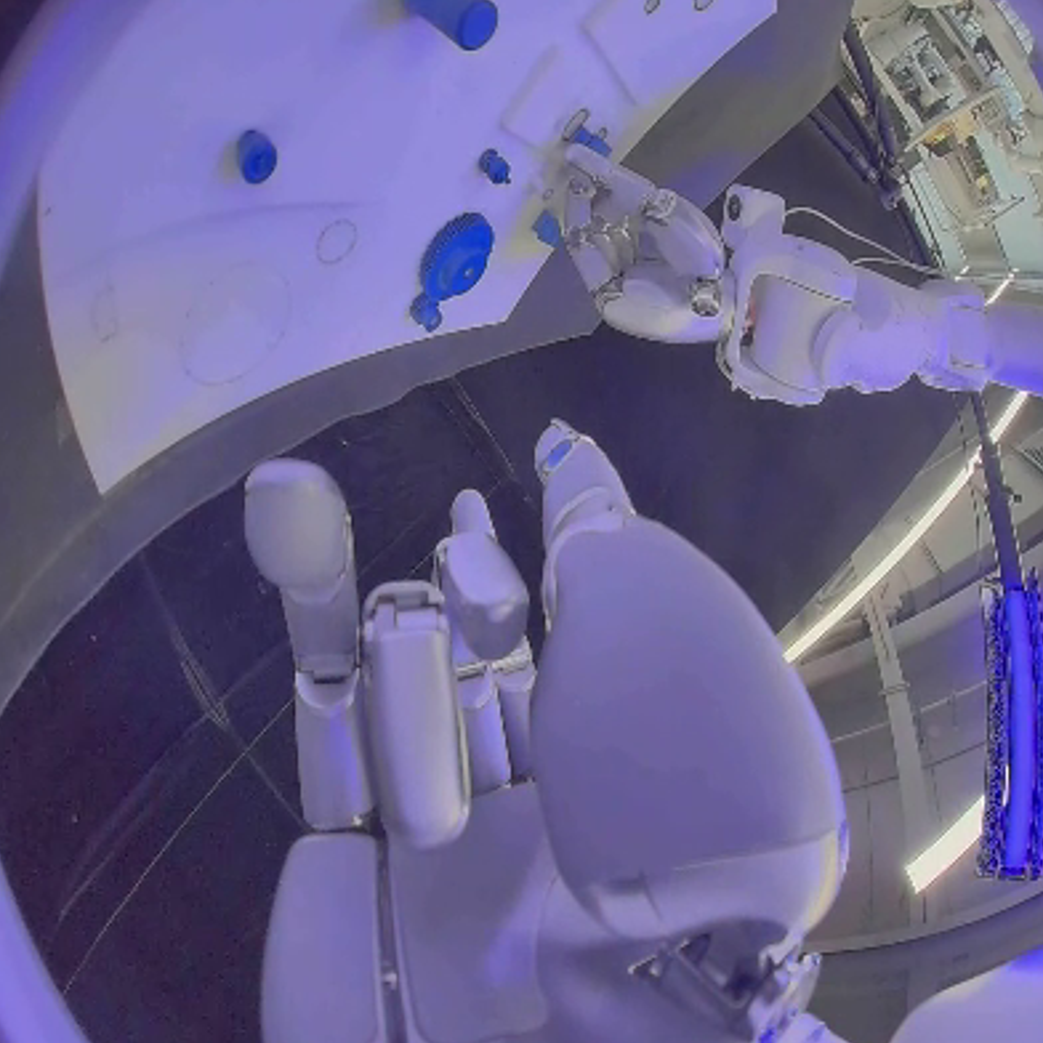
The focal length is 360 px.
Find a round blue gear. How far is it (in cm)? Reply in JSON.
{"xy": [458, 254], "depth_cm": 20.3}
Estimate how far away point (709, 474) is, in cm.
102.5
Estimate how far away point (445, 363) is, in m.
0.36
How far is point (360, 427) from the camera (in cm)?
69.8
